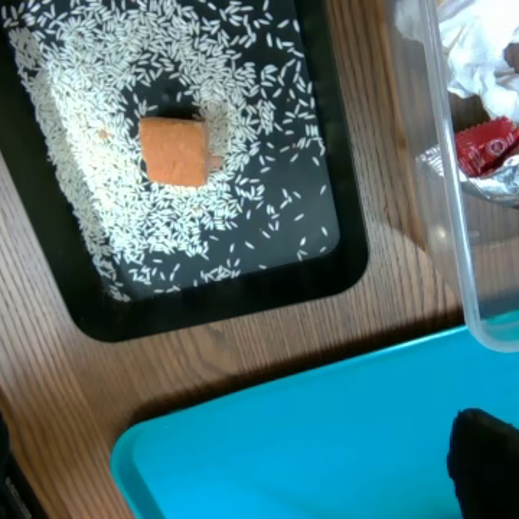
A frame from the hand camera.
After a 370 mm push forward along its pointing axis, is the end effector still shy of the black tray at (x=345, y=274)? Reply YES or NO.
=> NO
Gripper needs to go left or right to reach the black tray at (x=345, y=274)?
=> right
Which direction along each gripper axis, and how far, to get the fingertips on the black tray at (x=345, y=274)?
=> right by 72 mm, down by 63 mm and forward by 186 mm
